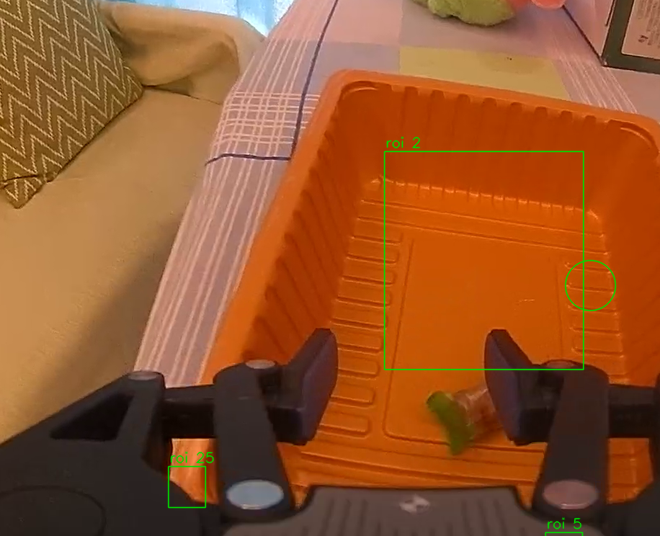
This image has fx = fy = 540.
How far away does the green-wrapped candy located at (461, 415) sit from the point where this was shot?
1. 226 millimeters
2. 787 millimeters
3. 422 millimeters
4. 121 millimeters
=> 1.
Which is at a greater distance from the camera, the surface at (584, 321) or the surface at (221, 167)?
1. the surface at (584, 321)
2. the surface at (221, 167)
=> 2.
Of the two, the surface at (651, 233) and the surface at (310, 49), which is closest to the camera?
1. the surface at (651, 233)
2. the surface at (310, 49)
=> 1.
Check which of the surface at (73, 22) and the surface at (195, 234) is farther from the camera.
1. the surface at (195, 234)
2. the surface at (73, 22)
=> 2.
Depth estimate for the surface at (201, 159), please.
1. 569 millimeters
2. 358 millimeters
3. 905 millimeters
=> 3.
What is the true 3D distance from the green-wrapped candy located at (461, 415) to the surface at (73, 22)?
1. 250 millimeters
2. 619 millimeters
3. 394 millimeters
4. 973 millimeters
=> 4.
